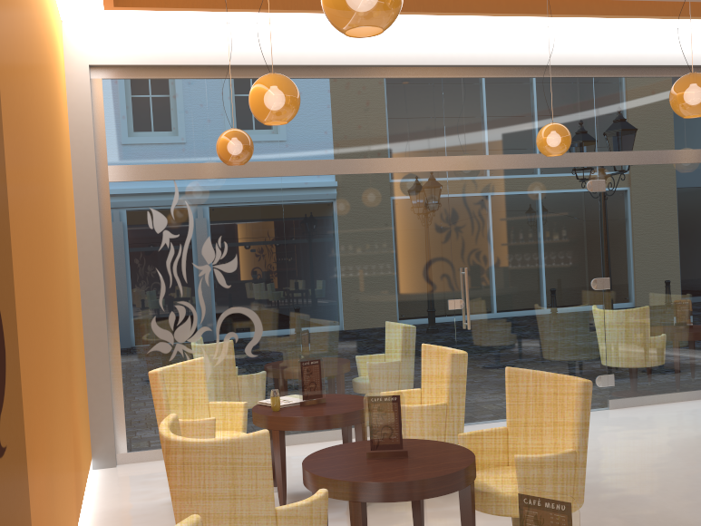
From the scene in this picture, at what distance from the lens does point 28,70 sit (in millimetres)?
4022

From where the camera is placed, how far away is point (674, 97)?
5.36 m

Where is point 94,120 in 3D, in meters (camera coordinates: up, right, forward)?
(1.25, -2.23, 7.00)

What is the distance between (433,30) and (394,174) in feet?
4.65

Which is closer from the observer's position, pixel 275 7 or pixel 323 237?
pixel 275 7

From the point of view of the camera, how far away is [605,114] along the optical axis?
8.34m

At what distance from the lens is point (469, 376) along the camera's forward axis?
791 cm

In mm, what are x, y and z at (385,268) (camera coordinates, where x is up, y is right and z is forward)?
(-58, 336, 7699)

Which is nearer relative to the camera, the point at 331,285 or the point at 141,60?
the point at 141,60

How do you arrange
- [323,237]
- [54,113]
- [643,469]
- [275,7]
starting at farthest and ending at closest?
[323,237], [275,7], [643,469], [54,113]

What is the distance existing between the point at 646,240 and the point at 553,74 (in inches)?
77.5

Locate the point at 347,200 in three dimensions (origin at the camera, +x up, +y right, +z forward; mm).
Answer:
(584, -27, 7607)

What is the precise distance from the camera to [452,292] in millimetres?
7878

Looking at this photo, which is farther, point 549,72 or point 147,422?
point 549,72

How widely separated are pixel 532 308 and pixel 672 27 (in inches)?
128

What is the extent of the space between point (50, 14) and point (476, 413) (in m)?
5.18

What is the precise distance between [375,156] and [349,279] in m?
1.20

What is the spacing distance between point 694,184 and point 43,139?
22.1ft

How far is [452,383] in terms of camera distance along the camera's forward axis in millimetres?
5527

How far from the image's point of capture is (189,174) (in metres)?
7.21

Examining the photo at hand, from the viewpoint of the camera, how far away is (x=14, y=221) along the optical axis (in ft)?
10.3

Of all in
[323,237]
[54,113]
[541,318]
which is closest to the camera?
[54,113]

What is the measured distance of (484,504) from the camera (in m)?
4.11
